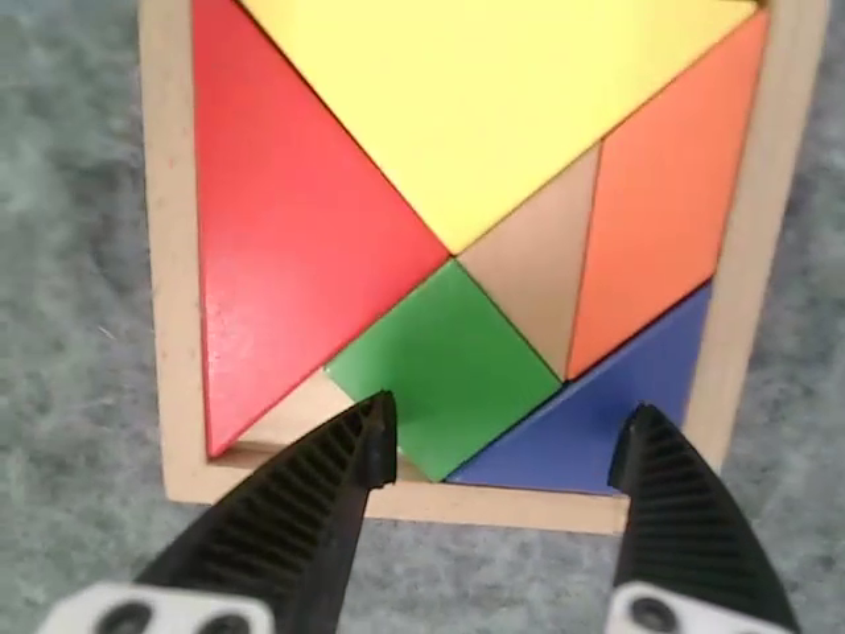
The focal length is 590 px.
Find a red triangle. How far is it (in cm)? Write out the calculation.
Pixel: (292, 239)
Opposite edges: (199, 228), (418, 219)
Apparent size = √((418 − 199)² + (228 − 219)²) = 219 px
Real size ≈ 4.3 cm
Distance = focal length × real size ÷ apparent size = 590 × 4.3 ÷ 219 = 11.6 cm
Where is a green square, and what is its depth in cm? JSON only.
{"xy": [449, 369], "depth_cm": 12.3}
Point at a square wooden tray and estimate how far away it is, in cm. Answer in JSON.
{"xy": [164, 264], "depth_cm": 11.9}
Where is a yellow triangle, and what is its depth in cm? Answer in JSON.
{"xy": [489, 93], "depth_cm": 10.9}
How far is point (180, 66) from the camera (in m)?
0.11
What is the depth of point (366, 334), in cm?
12.1
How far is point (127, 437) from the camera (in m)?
0.14
